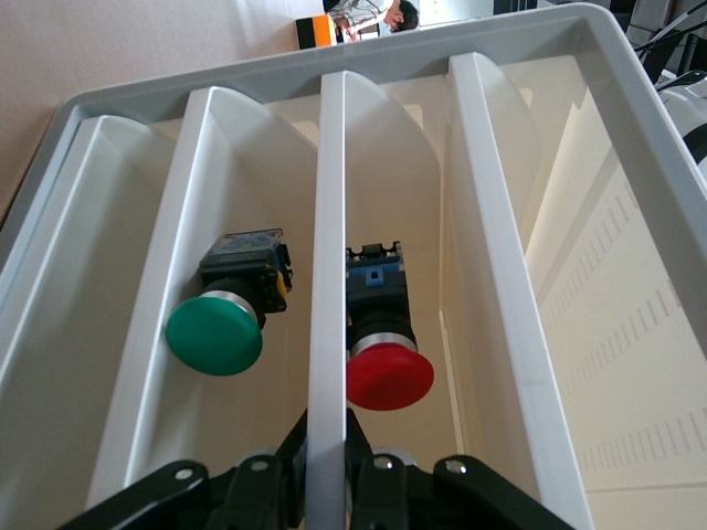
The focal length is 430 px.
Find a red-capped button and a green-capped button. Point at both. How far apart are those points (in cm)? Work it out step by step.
Red-capped button: at (389, 375), depth ~ 15.7 cm
Green-capped button: at (212, 334), depth ~ 17.0 cm
Difference across the image ~ 7.1 cm
Depth difference = 17.0 - 15.7 = 1.3 cm
Straight-line distance = sqrt(difference across the image**2 + depth difference**2) = sqrt(7.1**2 + 1.3**2) = 7.2 cm
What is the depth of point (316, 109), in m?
0.23
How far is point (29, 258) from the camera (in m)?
0.19
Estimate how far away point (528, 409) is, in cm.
12.4
